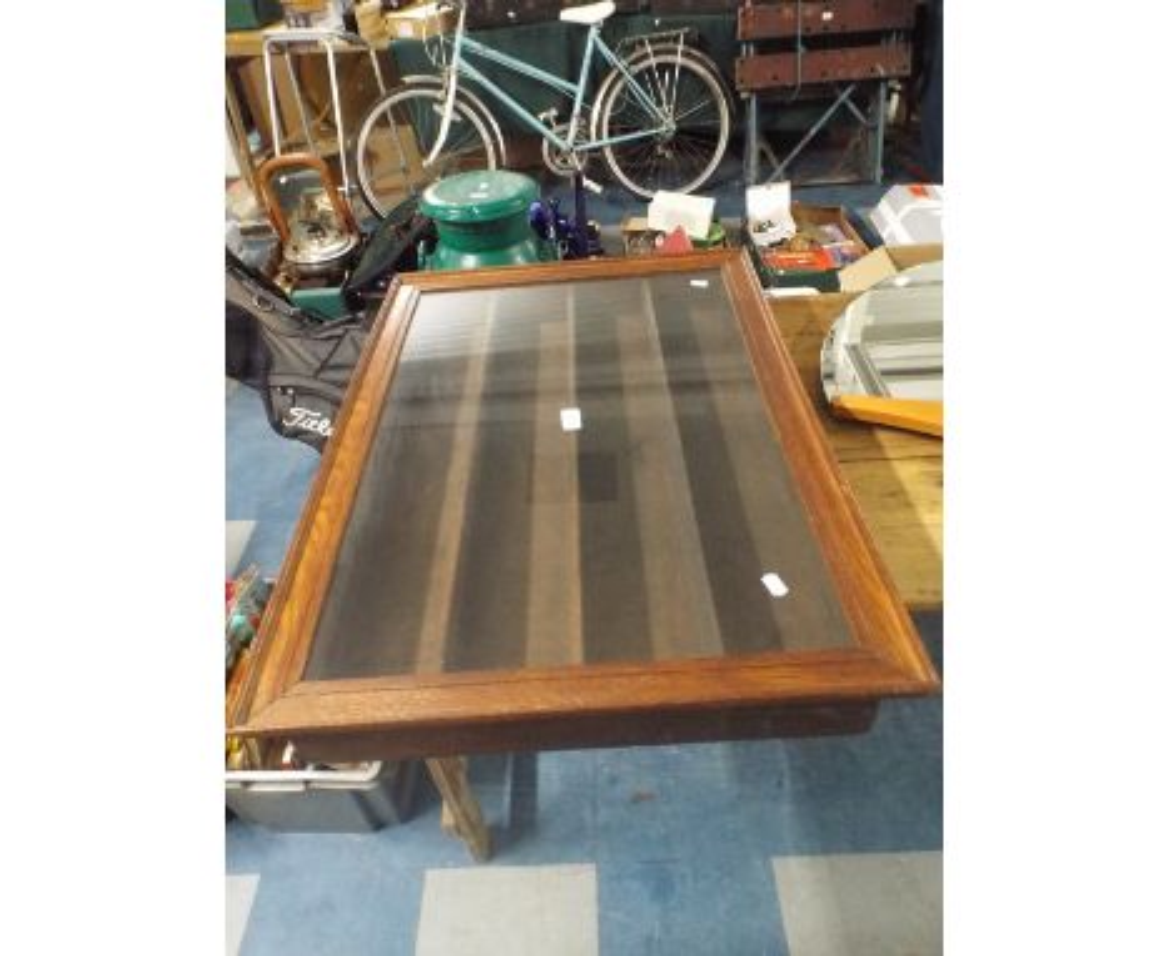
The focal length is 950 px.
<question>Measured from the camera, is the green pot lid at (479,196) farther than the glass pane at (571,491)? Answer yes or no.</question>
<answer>yes</answer>
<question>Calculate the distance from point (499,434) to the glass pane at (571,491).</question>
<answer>Around 0.5 ft.</answer>
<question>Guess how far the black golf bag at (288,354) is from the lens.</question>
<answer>About 6.1 ft.</answer>
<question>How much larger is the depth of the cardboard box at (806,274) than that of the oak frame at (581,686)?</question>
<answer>Roughly 4.7 ft.</answer>
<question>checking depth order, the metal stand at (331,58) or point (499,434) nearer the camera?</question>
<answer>Point (499,434).</answer>
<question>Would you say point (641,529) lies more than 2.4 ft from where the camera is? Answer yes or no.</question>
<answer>yes</answer>
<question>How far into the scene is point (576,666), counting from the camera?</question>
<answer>3.1 ft or so.</answer>
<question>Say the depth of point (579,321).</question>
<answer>The depth is 4.5 ft.</answer>
